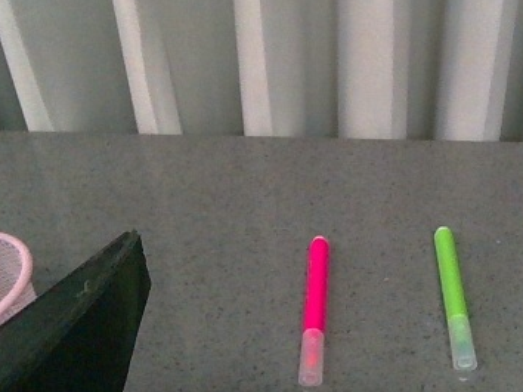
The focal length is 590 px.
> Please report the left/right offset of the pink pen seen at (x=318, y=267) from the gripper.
18 millimetres to the left
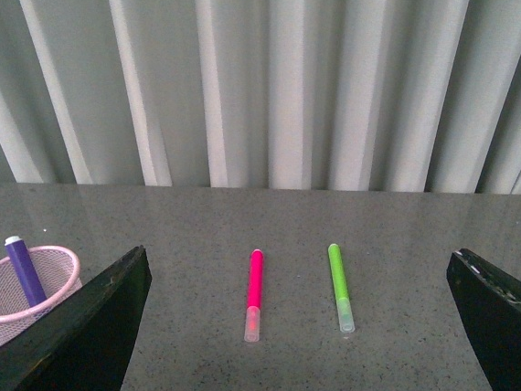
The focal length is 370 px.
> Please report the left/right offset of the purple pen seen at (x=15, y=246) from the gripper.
236 millimetres to the left
